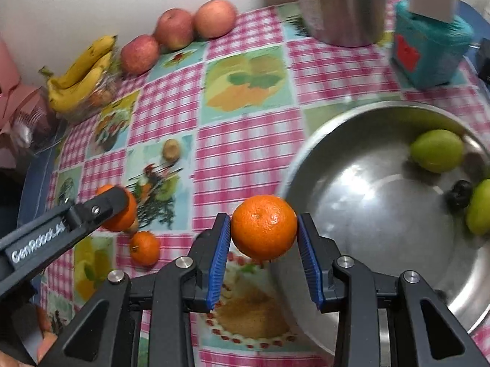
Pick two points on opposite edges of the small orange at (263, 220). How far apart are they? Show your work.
Actual size ≈ 3.5 cm
Edge pixels: (263, 195), (263, 260)
Size in the image = 260 - 195 = 65 px
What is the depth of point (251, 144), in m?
0.238
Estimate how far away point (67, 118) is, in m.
0.350
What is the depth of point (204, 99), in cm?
28.1
